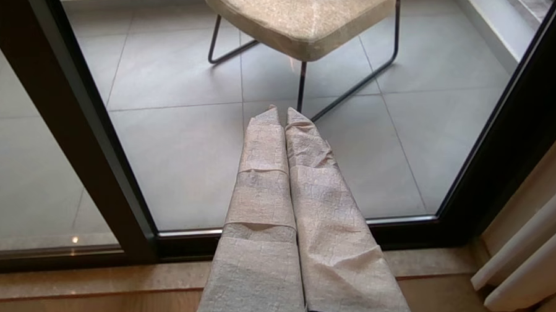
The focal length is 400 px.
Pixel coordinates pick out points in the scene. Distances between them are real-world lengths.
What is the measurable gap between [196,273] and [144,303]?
16.2cm

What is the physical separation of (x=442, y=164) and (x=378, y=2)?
561 millimetres

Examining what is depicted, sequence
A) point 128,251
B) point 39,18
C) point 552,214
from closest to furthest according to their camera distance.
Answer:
point 39,18
point 552,214
point 128,251

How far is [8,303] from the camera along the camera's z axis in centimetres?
110.0

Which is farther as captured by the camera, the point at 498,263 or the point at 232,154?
the point at 232,154

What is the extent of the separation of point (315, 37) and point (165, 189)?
2.174 ft

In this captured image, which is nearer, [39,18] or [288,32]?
[39,18]

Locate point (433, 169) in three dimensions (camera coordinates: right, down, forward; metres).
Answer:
(0.500, 0.047, 1.336)

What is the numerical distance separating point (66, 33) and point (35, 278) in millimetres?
831

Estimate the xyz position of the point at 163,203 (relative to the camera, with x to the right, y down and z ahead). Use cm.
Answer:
(-36.1, 15.5, 127.0)

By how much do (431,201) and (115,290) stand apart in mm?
968

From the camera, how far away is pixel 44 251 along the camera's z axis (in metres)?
1.14

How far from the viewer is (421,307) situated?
1.10 metres

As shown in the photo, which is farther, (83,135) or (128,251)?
(128,251)

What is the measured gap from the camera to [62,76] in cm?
64.8

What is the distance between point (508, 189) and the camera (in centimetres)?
91.4

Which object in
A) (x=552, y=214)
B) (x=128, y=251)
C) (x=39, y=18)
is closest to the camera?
(x=39, y=18)

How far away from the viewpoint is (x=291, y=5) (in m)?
1.31

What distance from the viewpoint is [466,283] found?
1.15m

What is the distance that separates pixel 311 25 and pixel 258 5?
19.2 cm

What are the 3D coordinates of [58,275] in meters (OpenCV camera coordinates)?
(-0.642, 0.352, 1.148)

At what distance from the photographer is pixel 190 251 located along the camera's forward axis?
46.61 inches

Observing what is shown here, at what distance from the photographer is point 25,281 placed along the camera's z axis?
1134 mm
